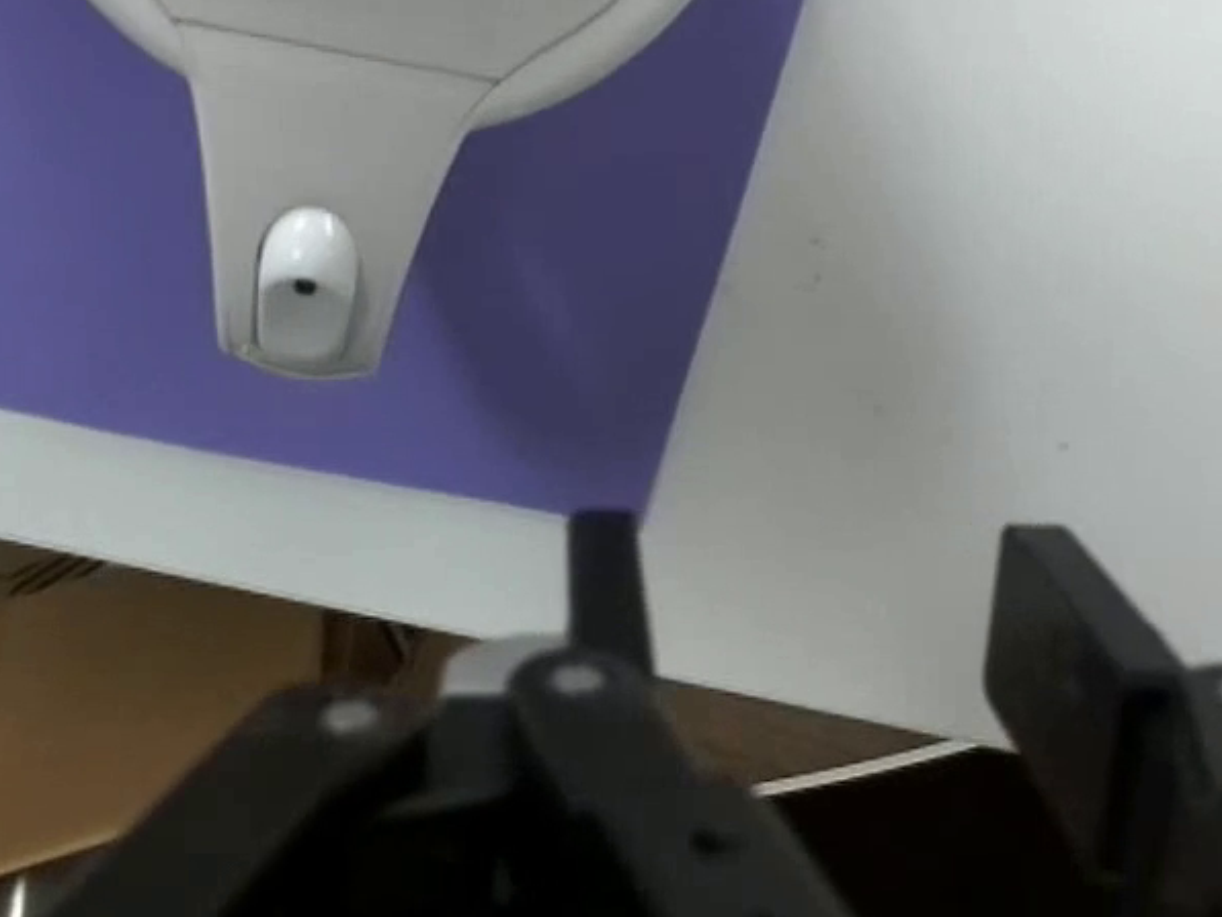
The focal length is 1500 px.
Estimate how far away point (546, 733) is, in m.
0.118
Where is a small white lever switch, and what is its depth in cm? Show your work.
Position in the image: (306, 284)
Edge pixels: (257, 287), (358, 293)
Apparent size = sqrt((358 - 257)^2 + (293 - 287)^2) = 101 px
Real size: about 1.7 cm
Distance = focal length * real size / apparent size = 1500 * 1.7 / 101 = 25.2 cm
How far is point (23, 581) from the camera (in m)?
1.244
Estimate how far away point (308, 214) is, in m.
0.250
